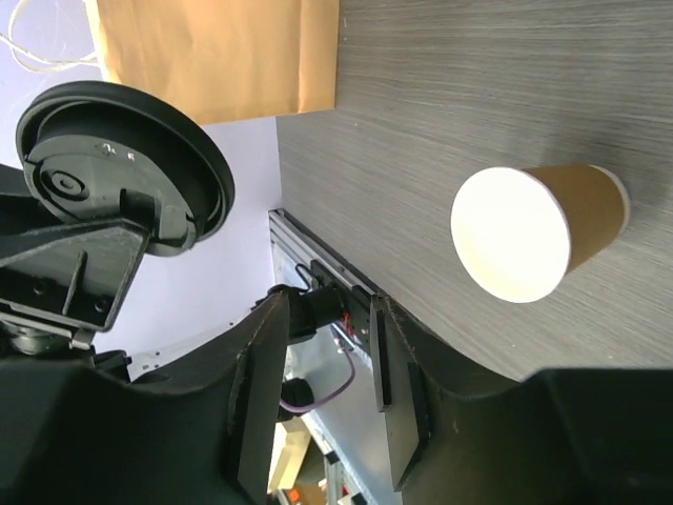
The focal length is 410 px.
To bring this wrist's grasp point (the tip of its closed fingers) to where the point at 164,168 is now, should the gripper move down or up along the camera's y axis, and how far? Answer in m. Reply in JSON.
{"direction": "up", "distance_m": 0.050}

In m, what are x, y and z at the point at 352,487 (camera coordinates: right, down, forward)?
(0.032, 0.525, 0.911)

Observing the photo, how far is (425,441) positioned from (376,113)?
18.45 inches

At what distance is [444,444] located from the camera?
5.7cm

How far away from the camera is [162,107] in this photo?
15.5 cm

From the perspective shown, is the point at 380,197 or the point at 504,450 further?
the point at 380,197

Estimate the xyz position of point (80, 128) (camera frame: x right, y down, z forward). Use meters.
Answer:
(-0.094, -0.045, 0.149)

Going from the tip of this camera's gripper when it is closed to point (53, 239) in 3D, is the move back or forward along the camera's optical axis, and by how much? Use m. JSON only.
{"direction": "forward", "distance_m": 0.037}

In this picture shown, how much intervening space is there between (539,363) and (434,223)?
6.81 inches

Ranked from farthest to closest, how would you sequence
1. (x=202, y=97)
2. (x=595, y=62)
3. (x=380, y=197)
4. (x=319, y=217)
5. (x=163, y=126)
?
(x=319, y=217) → (x=380, y=197) → (x=202, y=97) → (x=595, y=62) → (x=163, y=126)

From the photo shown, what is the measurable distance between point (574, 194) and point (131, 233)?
0.776 ft

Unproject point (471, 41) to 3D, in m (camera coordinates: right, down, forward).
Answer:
(0.114, -0.180, 0.349)

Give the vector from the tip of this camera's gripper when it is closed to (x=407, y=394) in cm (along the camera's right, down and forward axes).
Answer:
(1.6, 1.0, -6.8)

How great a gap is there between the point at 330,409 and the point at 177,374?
898 millimetres

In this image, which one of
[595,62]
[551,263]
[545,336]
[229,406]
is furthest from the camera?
[545,336]

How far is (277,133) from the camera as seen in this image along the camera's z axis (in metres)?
0.768

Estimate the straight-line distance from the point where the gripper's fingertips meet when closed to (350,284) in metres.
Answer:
0.503

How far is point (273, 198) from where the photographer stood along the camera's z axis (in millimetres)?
902

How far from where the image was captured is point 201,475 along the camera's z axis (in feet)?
0.211

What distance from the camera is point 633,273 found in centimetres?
28.4

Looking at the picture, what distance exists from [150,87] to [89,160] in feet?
1.086

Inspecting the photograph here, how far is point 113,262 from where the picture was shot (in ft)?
0.643

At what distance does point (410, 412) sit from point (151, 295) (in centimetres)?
87.1

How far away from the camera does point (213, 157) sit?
0.169 m

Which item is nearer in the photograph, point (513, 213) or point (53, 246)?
point (53, 246)

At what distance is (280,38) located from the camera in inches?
18.77

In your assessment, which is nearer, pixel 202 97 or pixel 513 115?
pixel 513 115
